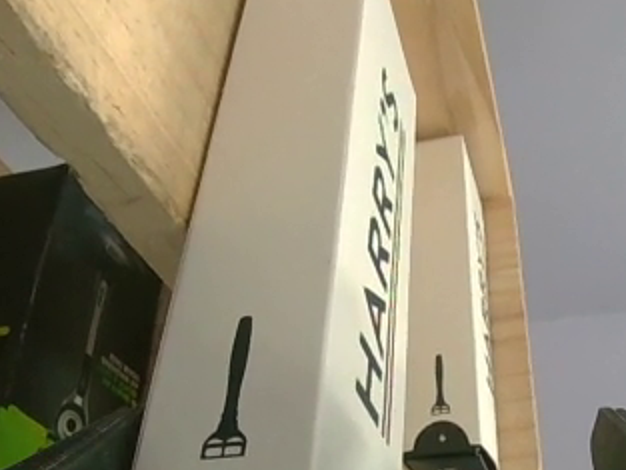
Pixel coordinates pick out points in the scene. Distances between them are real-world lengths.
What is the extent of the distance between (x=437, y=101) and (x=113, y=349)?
0.688ft

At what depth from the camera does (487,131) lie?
0.396 metres

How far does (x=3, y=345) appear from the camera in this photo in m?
0.355

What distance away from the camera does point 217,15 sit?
198 millimetres

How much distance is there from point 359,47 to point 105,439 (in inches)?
4.13

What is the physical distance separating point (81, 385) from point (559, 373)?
1.595 feet

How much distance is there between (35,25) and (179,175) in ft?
0.141

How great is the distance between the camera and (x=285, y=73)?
7.33 inches

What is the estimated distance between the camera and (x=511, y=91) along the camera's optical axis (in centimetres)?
53.5

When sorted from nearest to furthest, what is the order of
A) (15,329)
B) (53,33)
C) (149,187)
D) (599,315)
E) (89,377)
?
(53,33) → (149,187) → (15,329) → (89,377) → (599,315)

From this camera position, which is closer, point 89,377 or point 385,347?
point 385,347

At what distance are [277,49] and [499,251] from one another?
253 millimetres

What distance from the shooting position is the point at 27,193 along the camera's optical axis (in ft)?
1.357

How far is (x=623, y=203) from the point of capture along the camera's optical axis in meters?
0.619

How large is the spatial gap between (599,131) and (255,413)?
0.490 metres

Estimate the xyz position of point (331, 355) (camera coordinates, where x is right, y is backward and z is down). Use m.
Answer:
(0.003, -0.138, 0.021)

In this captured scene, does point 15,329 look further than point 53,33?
Yes

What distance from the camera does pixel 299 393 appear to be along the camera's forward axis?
5.18 inches

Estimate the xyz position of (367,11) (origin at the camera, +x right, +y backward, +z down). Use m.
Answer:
(0.014, -0.197, -0.054)

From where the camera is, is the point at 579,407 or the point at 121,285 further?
the point at 579,407

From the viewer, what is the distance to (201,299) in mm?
152

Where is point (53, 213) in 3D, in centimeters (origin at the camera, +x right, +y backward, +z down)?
(-12.5, -39.9, -0.9)

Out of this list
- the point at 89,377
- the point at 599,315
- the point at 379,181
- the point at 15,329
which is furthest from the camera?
the point at 599,315
